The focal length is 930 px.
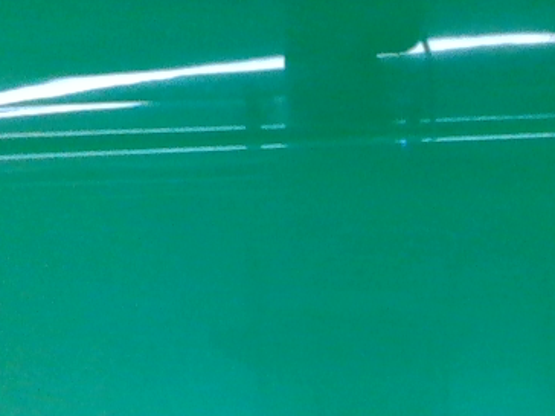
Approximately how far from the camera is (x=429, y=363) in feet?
0.403

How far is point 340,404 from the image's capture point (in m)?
0.124

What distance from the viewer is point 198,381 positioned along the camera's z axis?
126mm

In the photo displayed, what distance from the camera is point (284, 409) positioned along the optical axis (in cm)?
12.5
